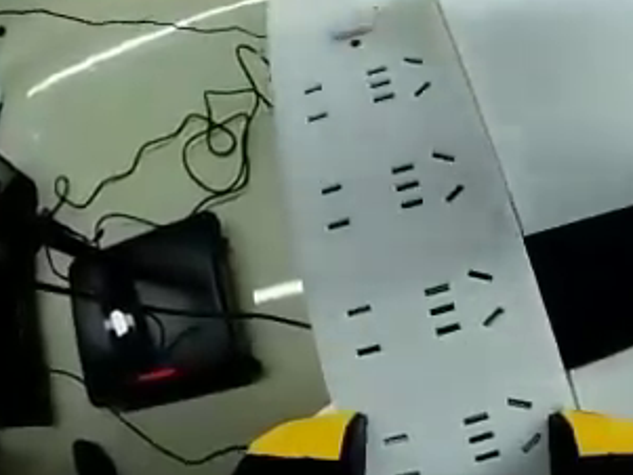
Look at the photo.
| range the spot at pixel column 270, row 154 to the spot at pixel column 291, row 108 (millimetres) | 872 |
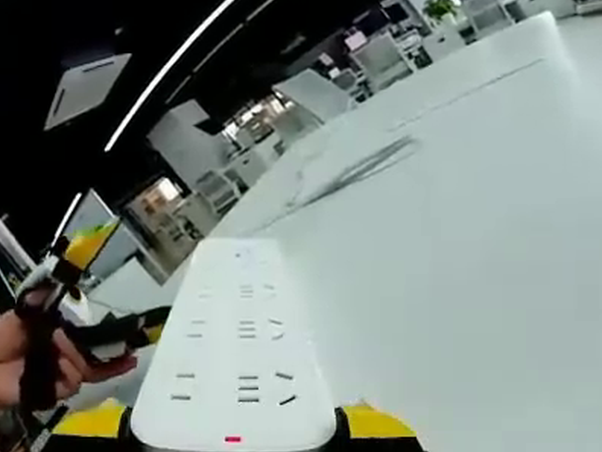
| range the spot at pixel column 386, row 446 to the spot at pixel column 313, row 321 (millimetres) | 126 |
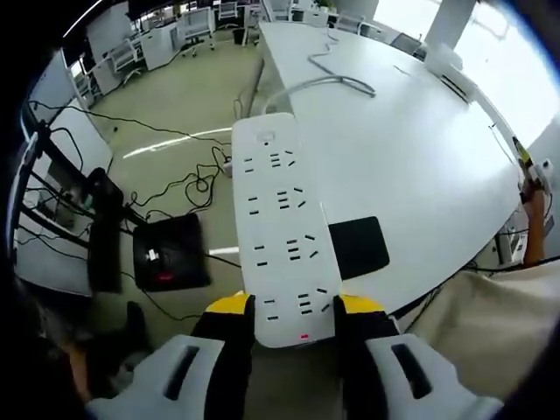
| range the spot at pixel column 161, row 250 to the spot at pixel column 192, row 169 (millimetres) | 536 |
